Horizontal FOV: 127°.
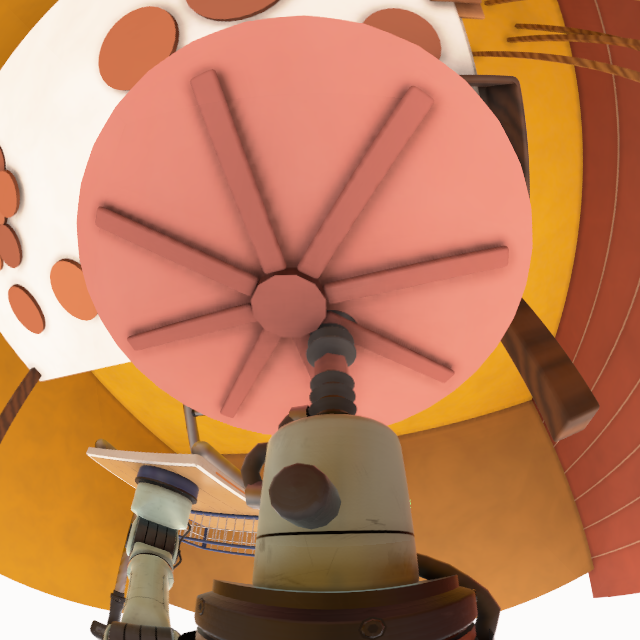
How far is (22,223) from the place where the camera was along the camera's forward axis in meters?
0.37

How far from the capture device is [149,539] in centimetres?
42.9

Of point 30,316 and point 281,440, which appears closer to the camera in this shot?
point 281,440

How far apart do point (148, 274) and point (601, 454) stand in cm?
216.9

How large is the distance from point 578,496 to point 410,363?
2.42 meters

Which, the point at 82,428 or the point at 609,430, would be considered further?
the point at 82,428

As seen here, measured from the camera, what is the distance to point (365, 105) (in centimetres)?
7.1

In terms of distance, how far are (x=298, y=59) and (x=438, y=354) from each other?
0.13m

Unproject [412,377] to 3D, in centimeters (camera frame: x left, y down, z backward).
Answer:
(-4.7, 2.9, -14.1)

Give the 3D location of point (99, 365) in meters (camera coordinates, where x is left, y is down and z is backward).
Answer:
(0.605, 0.125, -0.626)

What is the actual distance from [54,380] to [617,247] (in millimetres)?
3560

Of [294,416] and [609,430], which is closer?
[294,416]

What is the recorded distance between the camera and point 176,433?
7.700ft

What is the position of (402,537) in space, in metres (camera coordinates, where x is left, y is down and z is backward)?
(-0.018, 0.047, -0.048)

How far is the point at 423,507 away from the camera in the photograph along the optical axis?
5.547 feet

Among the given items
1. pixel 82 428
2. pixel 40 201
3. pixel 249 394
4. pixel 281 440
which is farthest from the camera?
pixel 82 428

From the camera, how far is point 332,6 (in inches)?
8.32

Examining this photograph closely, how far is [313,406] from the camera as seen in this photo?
90mm

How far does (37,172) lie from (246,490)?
2.181 ft

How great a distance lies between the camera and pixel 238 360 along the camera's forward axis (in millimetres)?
135

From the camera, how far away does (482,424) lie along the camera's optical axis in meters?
2.04

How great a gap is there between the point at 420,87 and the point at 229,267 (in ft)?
0.30

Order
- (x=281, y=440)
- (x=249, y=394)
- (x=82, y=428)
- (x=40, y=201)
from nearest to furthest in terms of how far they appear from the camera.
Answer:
1. (x=281, y=440)
2. (x=249, y=394)
3. (x=40, y=201)
4. (x=82, y=428)
